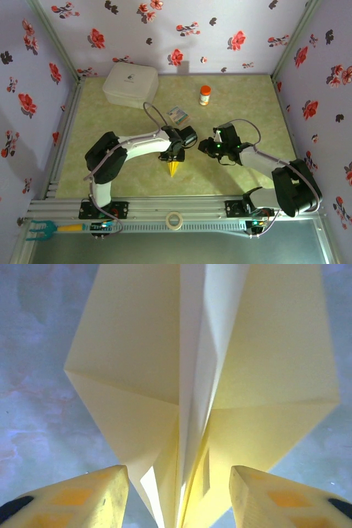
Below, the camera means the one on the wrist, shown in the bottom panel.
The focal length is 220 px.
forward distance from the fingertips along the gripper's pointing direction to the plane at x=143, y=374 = 3 centimeters
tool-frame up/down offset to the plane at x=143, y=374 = 3 centimeters up
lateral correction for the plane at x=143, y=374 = Left
